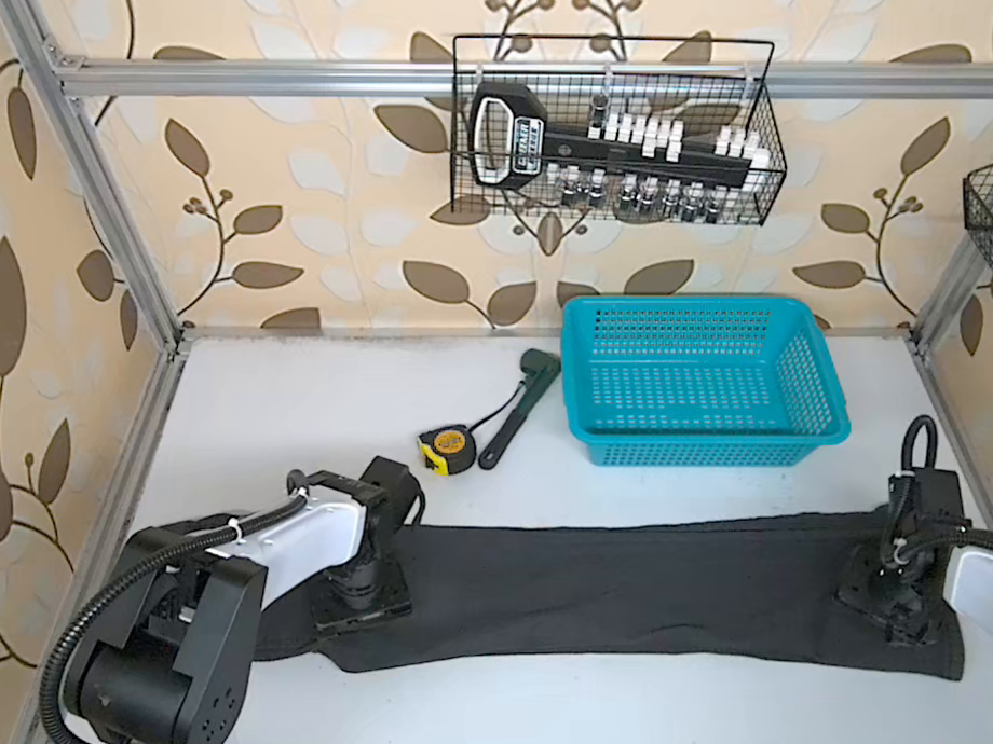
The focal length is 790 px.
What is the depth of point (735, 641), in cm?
87.9
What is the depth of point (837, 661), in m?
0.884
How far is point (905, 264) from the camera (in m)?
1.168
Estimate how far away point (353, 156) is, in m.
1.032
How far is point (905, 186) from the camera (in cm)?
106.6
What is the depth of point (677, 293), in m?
1.219
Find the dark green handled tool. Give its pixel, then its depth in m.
(539, 367), 1.167 m
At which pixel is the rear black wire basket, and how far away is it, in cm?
(557, 125), 85.8 cm
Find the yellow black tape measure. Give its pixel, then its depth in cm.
(447, 451), 105.8 cm
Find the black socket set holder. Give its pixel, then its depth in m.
(595, 160), 0.872 m
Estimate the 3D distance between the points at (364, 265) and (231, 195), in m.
0.204
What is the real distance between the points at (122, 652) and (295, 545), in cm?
13.8
